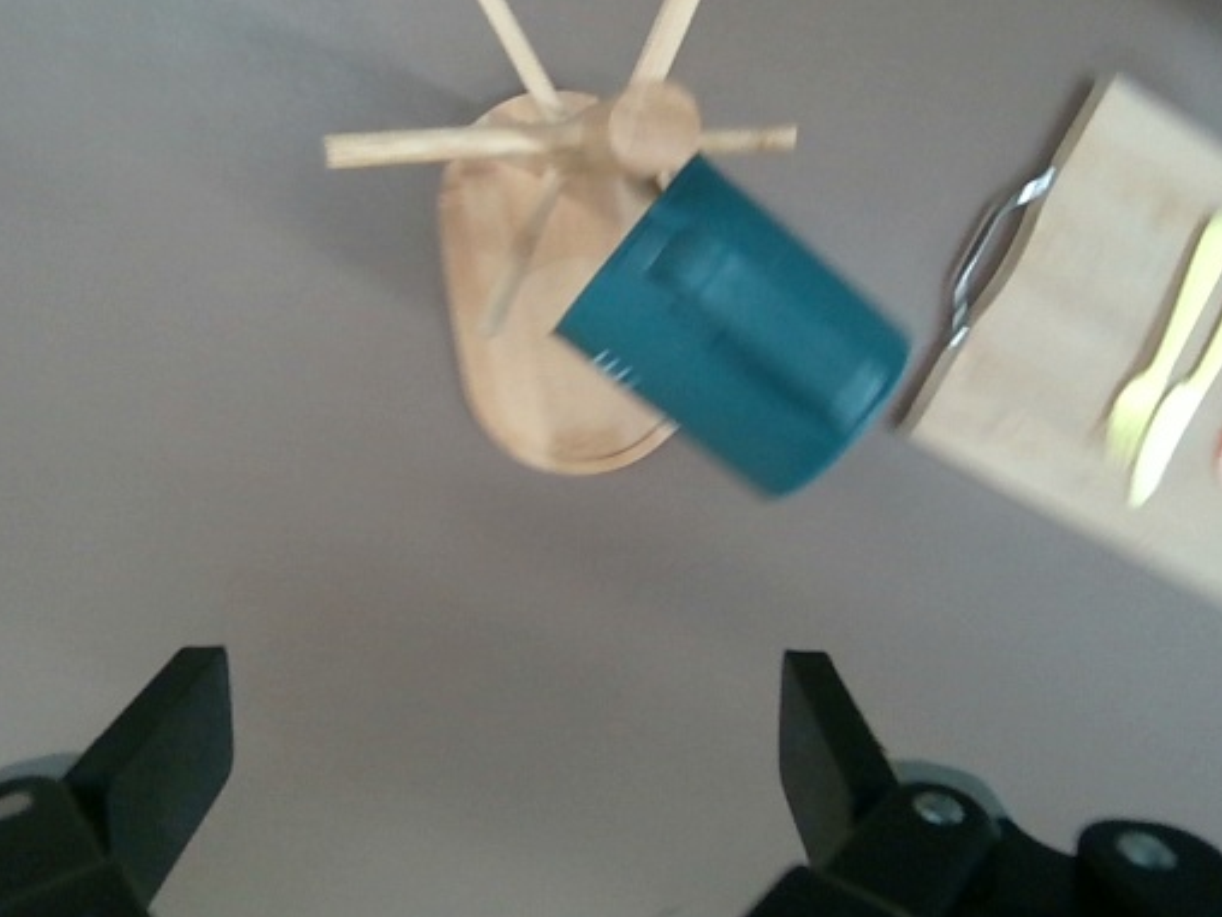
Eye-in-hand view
depth order the dark teal cup vs the bamboo cutting board at 1013,403 - farther	The bamboo cutting board
breadth of the dark teal cup	9.0 cm
